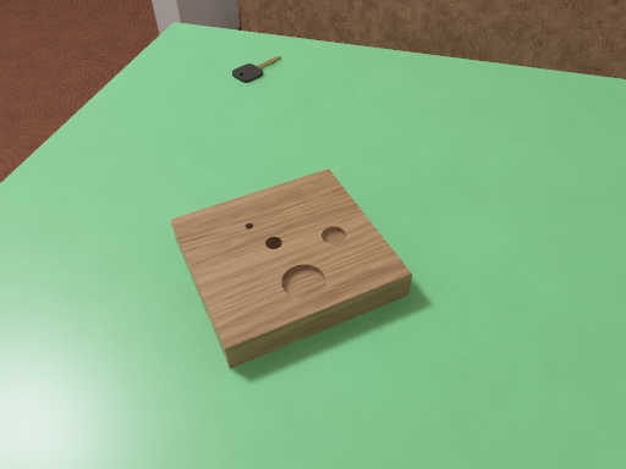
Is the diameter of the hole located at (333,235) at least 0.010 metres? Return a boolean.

true

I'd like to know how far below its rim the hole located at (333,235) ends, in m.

around 0.004 metres

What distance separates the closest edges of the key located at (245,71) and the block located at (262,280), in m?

around 0.173 metres

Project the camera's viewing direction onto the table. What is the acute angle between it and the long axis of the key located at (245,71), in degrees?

around 48°

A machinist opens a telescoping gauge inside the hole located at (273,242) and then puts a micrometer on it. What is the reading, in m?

around 0.011 metres

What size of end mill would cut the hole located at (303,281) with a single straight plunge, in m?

around 0.027 metres

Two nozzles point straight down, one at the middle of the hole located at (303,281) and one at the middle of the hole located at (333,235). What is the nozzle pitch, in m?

around 0.043 metres

